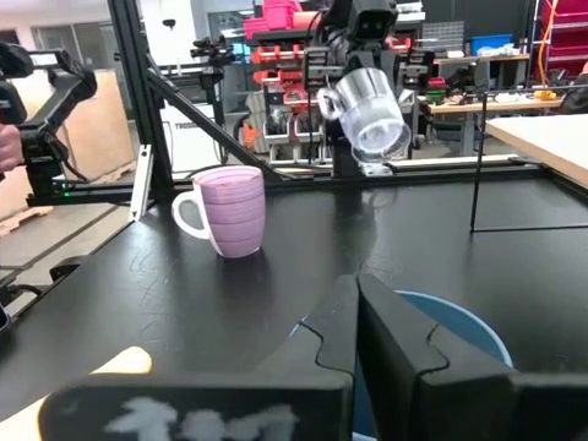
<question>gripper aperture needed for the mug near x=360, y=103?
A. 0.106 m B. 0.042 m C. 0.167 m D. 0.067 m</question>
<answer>D. 0.067 m</answer>
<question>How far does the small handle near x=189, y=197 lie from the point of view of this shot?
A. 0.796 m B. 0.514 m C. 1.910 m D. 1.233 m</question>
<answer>B. 0.514 m</answer>
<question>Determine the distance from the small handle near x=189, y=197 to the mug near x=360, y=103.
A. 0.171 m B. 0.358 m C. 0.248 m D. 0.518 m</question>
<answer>C. 0.248 m</answer>
